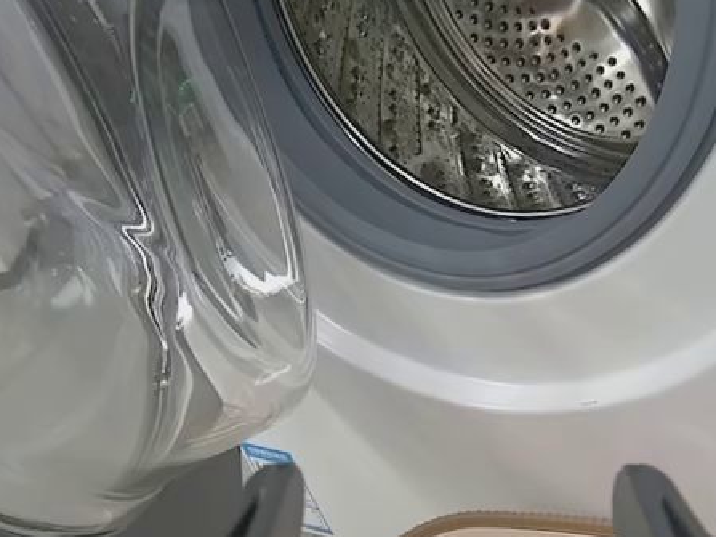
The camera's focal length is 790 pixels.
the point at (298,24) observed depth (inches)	21.3
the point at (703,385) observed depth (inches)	15.2
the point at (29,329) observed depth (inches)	9.2
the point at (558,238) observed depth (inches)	16.3
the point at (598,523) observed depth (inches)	18.5
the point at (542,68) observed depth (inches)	28.9
